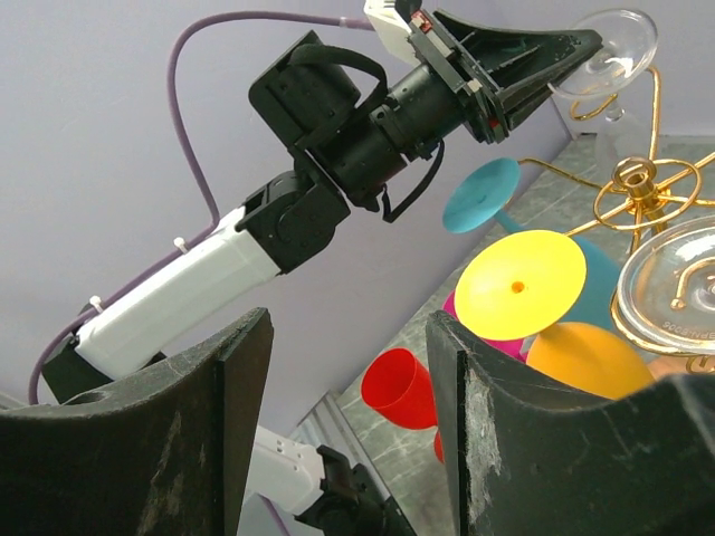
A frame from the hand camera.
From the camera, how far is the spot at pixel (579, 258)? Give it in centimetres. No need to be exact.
Roughly 23 cm.

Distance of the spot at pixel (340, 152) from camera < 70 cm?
yes

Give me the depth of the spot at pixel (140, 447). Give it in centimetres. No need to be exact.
6 cm, roughly.

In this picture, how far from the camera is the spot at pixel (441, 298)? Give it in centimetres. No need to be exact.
I'd estimate 83 cm.

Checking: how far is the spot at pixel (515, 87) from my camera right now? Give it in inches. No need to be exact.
It's roughly 12 in from the lens.

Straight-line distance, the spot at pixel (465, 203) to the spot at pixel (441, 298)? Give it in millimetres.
Straight line: 484 mm.

